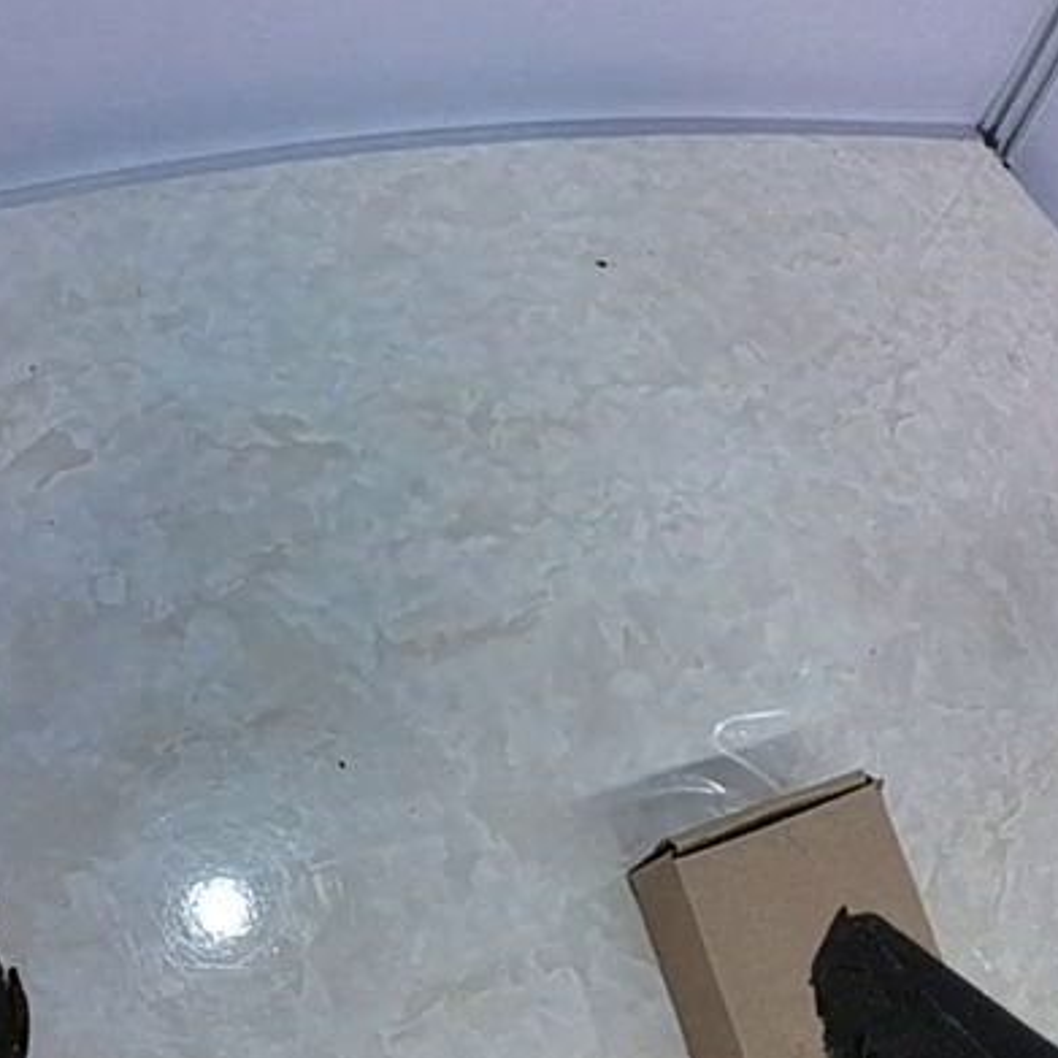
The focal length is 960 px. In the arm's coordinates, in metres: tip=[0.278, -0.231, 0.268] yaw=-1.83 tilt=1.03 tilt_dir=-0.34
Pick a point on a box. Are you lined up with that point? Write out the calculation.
Box: at (740, 894)
Spot straight below the gripper: (331, 1039)
Error right in the picture ≈ 0.141 m
Error up in the picture ≈ 0.043 m
Picture right, in the arm's axes = (cos(yaw), sin(yaw)) = (cos(-1.83), sin(-1.83)) = (-0.256, -0.967)
Picture up, in the arm's axes = (-sin(yaw), cos(yaw)) = (0.967, -0.256)
Move = error right × picture right + error up × picture up = 0.141 × (-0.256, -0.967) + 0.043 × (0.967, -0.256) = (0.005, -0.147) m
Target = tip + move = (0.278, -0.231) + (0.005, -0.147) = (0.283, -0.378) m
Length of the move = √(0.005² + (-0.147)²) = 0.147 m
Lined up (within 0.02 m)? 0.147 ≥ 0.02, so no
